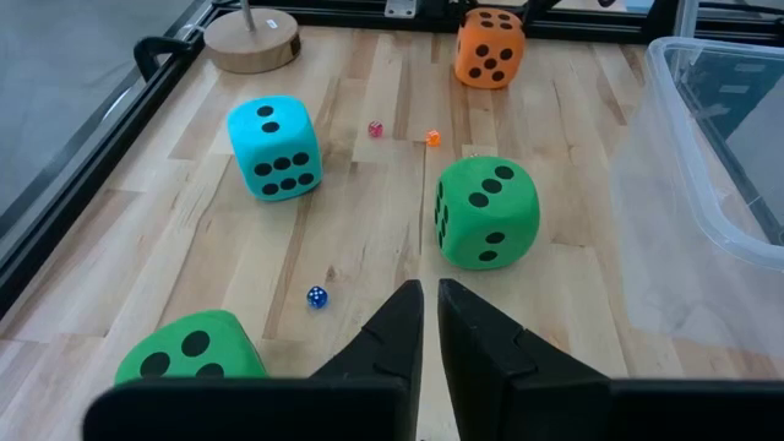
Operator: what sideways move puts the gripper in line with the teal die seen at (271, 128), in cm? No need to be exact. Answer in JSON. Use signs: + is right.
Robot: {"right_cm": -13}
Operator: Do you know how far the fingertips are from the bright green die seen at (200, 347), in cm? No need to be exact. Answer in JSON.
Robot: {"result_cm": 20}
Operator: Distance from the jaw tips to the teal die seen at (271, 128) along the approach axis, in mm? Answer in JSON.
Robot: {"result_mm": 298}
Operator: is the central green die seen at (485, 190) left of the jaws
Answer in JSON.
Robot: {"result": false}
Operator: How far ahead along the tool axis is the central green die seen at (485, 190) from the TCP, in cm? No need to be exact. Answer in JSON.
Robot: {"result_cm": 23}
